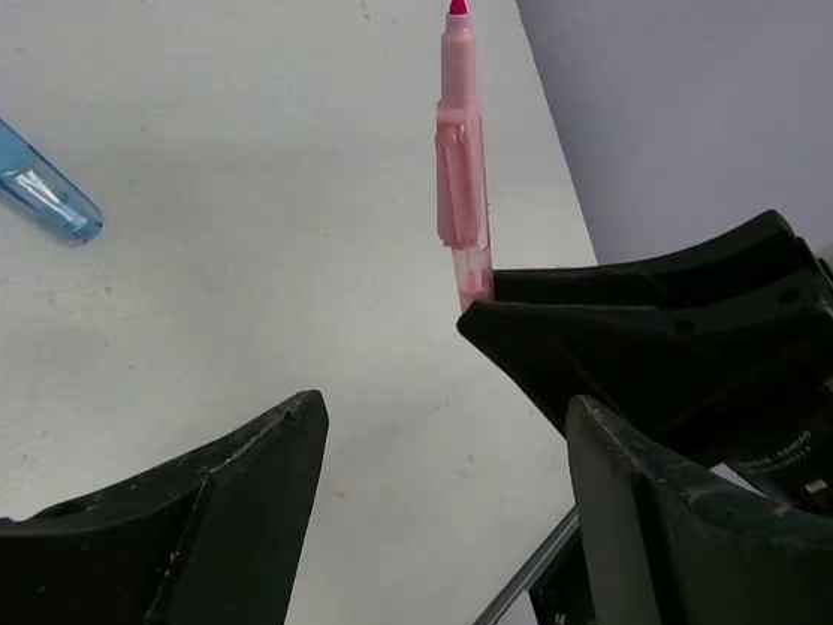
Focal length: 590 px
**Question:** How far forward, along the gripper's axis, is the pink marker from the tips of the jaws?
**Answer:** About 8.0 centimetres.

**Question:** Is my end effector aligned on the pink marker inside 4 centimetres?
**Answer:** Yes.

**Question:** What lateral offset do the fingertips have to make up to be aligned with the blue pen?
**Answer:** Left 18.6 centimetres.

